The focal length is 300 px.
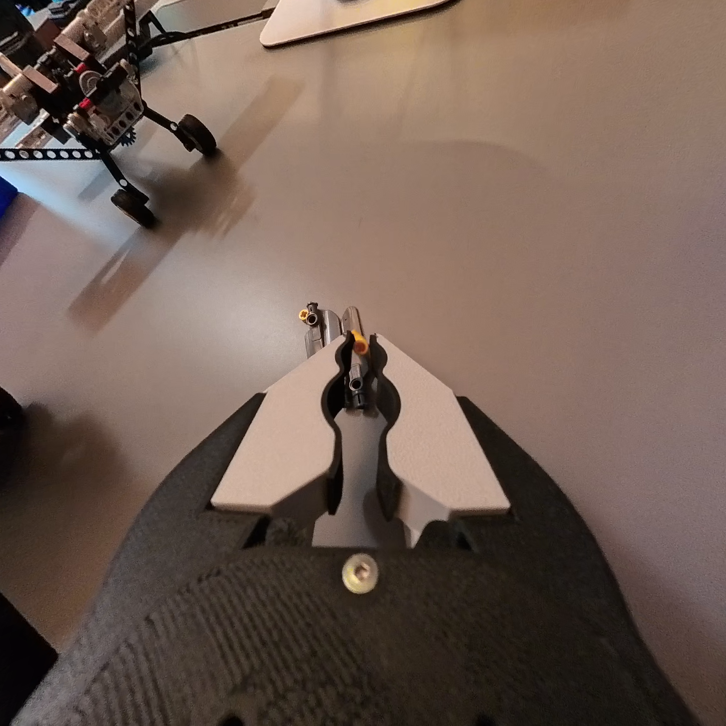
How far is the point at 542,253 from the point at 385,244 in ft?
0.291

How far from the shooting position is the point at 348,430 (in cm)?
15.9

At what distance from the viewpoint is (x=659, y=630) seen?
0.103m

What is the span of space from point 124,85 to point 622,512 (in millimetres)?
379

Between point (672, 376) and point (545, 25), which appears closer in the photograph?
point (672, 376)

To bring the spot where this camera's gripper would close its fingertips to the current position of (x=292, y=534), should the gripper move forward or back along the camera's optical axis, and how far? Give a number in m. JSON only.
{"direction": "back", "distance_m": 0.094}

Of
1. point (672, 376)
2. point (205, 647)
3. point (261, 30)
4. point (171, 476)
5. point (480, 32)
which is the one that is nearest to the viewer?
point (205, 647)

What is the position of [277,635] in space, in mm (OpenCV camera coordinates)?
(-12, 39, 43)

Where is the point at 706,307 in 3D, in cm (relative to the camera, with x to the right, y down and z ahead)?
(14.8, -2.4, 13.1)

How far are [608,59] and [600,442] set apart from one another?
24.1cm

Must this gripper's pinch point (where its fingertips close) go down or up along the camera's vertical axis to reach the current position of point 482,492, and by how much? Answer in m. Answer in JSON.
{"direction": "down", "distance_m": 0.043}

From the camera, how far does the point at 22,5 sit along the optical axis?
204.7 cm

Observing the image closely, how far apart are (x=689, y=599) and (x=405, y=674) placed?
0.422ft

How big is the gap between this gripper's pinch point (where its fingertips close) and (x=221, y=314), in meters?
0.120

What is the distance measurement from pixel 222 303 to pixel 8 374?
0.717 ft

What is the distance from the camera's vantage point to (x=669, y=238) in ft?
0.475

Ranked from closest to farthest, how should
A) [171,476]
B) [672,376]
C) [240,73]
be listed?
[171,476], [672,376], [240,73]

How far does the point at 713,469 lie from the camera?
112mm

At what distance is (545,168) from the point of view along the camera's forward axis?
7.02 inches

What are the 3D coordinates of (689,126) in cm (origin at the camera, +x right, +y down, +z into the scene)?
(17.3, -12.5, 16.1)

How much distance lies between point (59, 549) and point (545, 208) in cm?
35.1

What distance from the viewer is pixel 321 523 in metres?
0.147

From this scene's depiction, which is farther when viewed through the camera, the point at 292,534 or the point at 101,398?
the point at 101,398

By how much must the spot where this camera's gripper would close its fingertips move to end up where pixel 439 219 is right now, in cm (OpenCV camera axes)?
(4.7, -7.4, 3.5)

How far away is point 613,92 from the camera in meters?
0.183

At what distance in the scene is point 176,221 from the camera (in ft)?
0.891

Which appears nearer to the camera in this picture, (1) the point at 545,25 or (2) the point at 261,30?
(1) the point at 545,25
